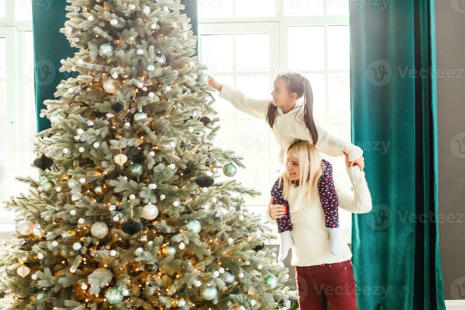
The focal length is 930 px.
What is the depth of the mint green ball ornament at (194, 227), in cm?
522.8
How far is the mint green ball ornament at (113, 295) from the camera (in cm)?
506.9
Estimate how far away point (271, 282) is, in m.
5.402
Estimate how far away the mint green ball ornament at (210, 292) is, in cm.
517.1
